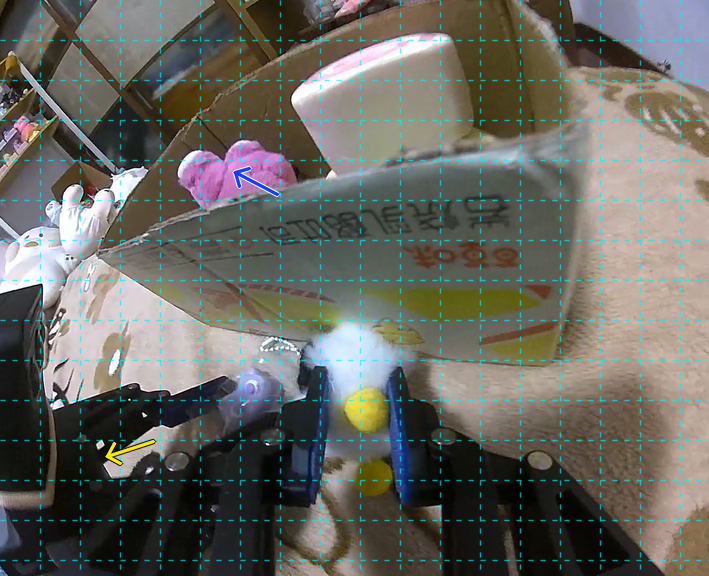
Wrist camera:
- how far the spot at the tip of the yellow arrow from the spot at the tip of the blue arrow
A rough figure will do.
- 7 inches
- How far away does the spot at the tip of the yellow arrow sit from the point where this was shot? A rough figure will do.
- 5 inches
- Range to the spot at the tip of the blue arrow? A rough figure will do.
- 6 inches
